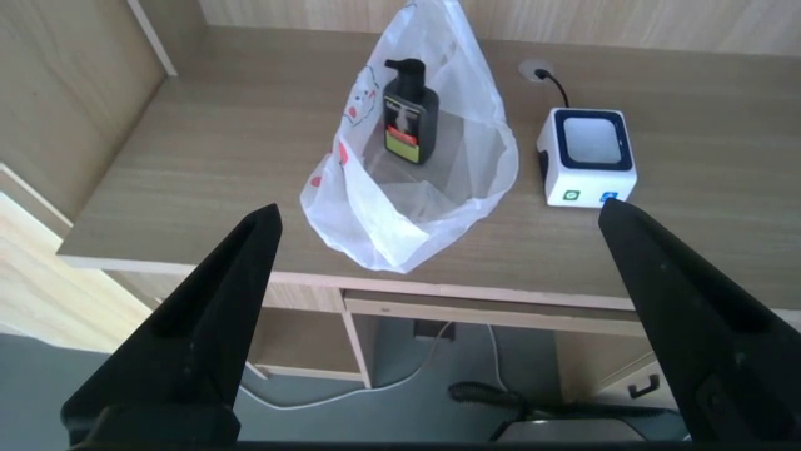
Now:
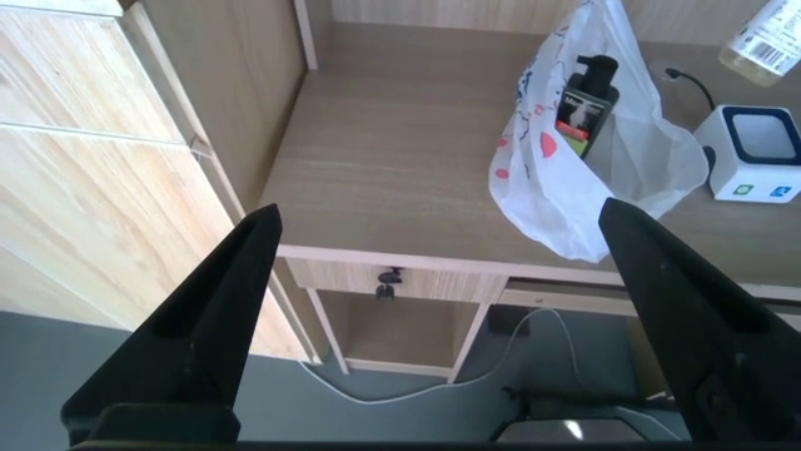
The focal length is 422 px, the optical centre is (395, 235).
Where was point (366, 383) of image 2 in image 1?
[282, 389]
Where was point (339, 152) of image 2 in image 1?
[175, 160]
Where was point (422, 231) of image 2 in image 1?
hidden
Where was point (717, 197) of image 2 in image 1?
[549, 203]
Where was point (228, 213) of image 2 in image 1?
[48, 226]
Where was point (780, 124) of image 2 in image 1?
[611, 128]
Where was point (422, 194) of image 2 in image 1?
[247, 203]
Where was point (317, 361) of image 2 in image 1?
hidden
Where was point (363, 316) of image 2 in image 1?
[278, 321]
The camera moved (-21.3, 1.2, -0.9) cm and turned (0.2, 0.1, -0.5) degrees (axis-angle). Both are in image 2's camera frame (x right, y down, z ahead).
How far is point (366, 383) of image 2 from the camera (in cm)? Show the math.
In image 1: (282, 389)
Lens distortion: small
Without the rotation = (282, 389) rotated by (-0.2, -0.1, 0.5) degrees = (280, 390)
Parallax in x = 280 - 366 = -86 px
Pixels from centre = 280 - 395 = -115 px
Depth = (focal length * move right - pixels from centre * move ahead) / parallax = (422 * (-21.3) - (-115) * (-0.9)) / (-86) = (-8988.6 - 103.5) / (-86) = -9092.1 / (-86) = 105.7 cm
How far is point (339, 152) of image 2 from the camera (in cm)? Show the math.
In image 1: (175, 160)
Lens distortion: small
Without the rotation = (175, 160) rotated by (-0.2, -0.1, 0.5) degrees = (175, 160)
Parallax in x = 175 - 339 = -164 px
Pixels from centre = 175 - 395 = -220 px
Depth = (focal length * move right - pixels from centre * move ahead) / parallax = (422 * (-21.3) - (-220) * (-0.9)) / (-164) = (-8988.6 - 198) / (-164) = -9186.6 / (-164) = 56.0 cm
